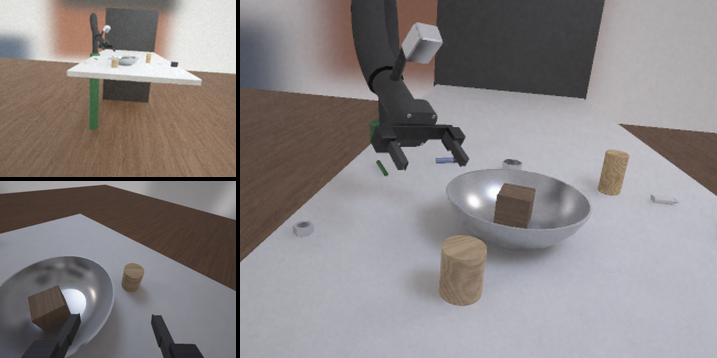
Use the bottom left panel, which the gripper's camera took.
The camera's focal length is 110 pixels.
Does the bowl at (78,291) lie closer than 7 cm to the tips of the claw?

No

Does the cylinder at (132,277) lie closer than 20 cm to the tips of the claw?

Yes

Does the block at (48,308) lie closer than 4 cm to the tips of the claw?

No

